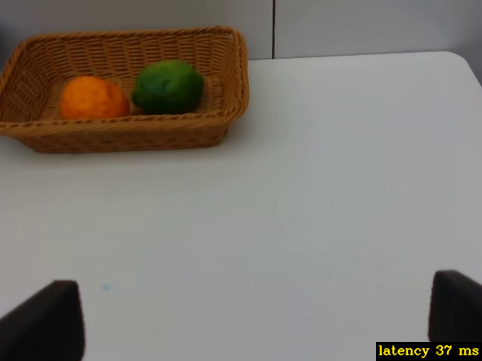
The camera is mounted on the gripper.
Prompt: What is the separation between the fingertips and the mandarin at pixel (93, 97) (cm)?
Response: 43.8 centimetres.

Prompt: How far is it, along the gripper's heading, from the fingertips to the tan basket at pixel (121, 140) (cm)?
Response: 40.9 centimetres.

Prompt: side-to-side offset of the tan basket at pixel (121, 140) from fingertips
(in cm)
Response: Left by 12.9 centimetres.

